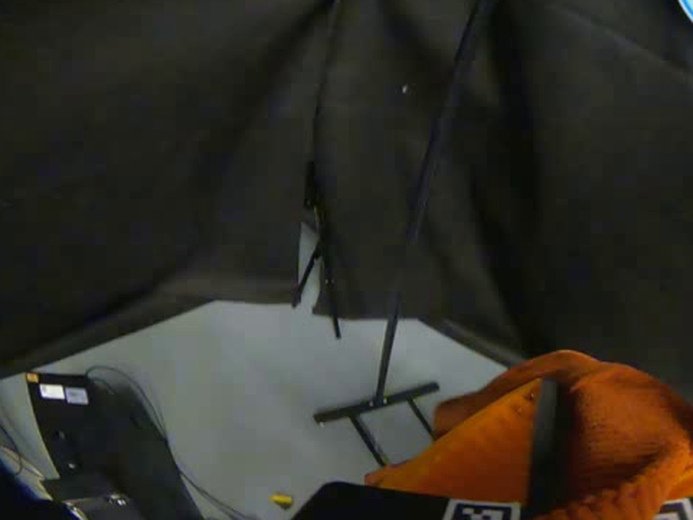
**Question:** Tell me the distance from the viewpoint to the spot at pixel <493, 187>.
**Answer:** The spot at pixel <493, 187> sits about 83.7 centimeters away.

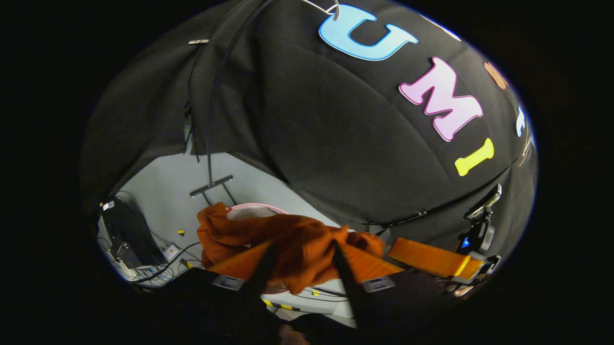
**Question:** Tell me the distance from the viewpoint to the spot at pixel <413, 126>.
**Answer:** The spot at pixel <413, 126> sits about 46.2 centimeters away.

